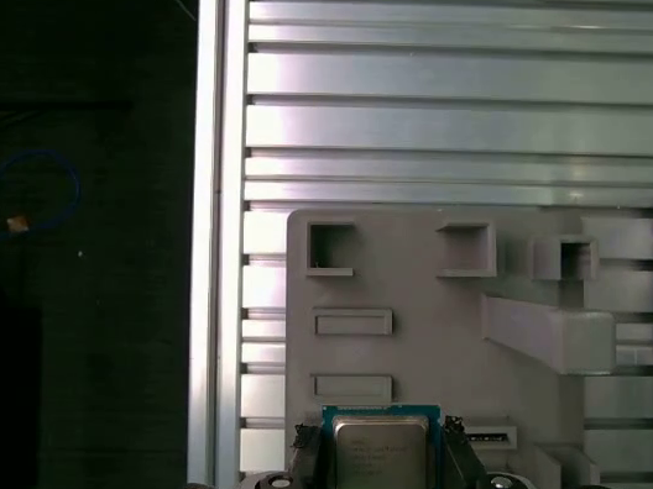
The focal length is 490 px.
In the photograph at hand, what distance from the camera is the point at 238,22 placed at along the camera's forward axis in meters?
0.372

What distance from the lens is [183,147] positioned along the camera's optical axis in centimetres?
122.5

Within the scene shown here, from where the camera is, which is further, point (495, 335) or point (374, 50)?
point (374, 50)

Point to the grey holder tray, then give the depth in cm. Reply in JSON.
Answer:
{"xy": [452, 359], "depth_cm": 34.9}

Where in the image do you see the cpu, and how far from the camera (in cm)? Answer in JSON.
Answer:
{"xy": [381, 468], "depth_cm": 14.7}

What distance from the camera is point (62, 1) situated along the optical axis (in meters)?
1.254

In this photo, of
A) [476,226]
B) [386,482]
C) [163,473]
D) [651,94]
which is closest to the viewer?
[386,482]

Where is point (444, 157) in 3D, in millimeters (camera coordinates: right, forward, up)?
(89, 364, 65)

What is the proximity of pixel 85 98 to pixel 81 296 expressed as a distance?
1.612ft

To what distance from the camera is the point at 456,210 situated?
361 millimetres

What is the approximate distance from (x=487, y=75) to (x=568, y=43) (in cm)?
6.8

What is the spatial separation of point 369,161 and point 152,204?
3.188 feet

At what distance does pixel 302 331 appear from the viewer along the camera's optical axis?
35.2cm

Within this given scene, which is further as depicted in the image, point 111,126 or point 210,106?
point 111,126

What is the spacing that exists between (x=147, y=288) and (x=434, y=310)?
3.295 ft

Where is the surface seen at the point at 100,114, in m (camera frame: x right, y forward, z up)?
(-0.556, 1.237, 0.322)

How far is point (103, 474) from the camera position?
1.193m

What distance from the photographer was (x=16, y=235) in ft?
4.035

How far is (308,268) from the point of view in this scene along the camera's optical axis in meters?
0.316
